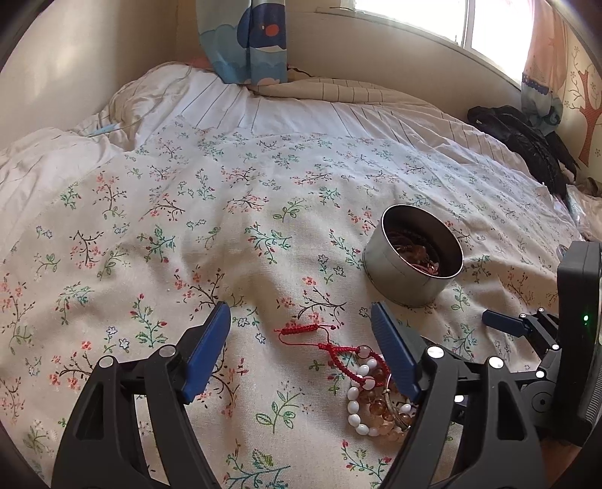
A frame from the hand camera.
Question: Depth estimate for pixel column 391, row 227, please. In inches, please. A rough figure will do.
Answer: Looks like 9 inches.

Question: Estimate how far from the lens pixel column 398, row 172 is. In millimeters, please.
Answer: Depth: 370 millimeters.

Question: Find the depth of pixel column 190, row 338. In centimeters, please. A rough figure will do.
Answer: I'd say 8 centimeters.

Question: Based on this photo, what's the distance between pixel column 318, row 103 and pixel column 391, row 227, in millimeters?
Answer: Around 616 millimeters.

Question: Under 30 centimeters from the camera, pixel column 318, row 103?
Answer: No

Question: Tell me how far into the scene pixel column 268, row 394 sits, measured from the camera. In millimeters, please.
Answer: It's about 123 millimeters away.

